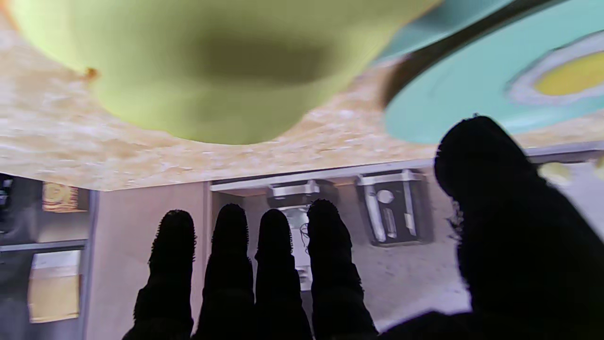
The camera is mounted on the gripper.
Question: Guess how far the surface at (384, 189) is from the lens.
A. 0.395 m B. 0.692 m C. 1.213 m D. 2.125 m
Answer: A

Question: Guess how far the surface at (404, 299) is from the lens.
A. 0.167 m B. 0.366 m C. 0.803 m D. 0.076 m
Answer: B

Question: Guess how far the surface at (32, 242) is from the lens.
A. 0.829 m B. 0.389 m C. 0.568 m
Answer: B

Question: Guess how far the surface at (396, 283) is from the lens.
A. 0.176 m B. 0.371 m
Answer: B

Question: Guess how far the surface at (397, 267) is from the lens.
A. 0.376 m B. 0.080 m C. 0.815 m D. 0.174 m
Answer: A

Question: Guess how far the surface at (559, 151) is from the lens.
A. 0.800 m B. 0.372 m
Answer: B

